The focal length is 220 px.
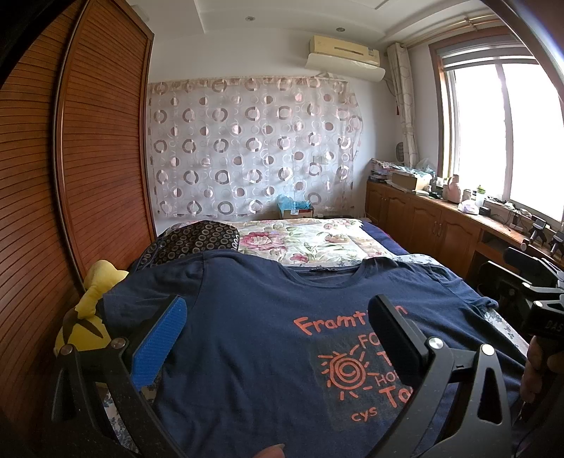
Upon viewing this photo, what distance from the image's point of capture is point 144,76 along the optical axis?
2.735 feet

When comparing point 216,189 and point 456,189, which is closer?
point 456,189

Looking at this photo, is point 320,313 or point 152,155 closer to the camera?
point 320,313

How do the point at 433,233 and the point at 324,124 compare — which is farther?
the point at 324,124

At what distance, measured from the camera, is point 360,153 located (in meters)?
2.112

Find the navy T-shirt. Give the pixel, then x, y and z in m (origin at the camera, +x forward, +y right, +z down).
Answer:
[254,335], at (0.265, -0.030, 0.129)

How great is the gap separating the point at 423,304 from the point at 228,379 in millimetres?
345

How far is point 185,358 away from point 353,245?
1.138m

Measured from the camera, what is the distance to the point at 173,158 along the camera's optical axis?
6.121ft

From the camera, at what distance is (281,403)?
0.185 meters

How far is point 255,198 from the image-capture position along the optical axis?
214.7cm

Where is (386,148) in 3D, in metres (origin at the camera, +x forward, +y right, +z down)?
(2.128, 1.249, -1.008)

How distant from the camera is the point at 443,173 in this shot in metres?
1.535

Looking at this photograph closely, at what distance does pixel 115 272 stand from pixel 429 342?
655 mm

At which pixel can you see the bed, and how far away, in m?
[317, 240], 1.285 m

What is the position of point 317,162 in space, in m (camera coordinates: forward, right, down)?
(2.089, 0.410, -0.750)

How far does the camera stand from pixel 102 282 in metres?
0.425

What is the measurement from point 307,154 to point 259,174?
0.523 meters

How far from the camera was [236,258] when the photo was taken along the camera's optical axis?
1.285 feet

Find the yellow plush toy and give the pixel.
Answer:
(86, 317)

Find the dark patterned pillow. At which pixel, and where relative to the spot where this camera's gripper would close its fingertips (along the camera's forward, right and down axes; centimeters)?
(197, 238), offset (28.8, -15.9, -3.2)
